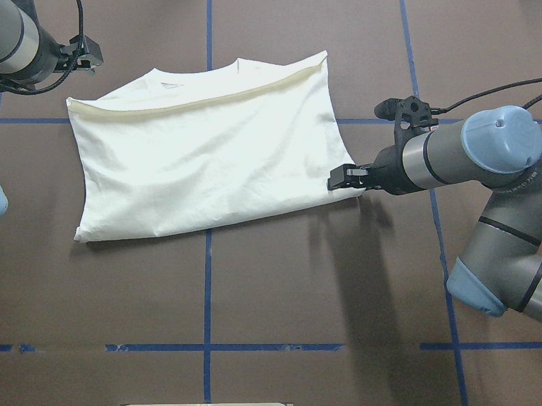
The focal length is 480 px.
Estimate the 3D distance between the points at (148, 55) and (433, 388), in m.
0.767
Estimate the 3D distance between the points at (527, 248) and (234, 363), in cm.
44.1
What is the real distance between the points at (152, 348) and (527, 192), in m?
0.570
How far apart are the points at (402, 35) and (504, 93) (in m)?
0.224
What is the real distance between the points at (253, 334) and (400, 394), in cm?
24.0
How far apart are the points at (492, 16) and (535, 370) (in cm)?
68.1
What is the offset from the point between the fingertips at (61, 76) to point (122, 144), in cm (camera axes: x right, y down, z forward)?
6.1, 9.0, 14.8
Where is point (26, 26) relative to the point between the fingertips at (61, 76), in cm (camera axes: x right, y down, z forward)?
3.3, -0.9, -20.8
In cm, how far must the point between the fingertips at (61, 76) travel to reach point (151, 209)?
25.5
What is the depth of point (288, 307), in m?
0.784
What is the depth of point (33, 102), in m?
0.904
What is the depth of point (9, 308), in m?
0.772
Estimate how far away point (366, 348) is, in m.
0.759
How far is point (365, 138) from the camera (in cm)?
89.2
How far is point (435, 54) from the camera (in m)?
0.952
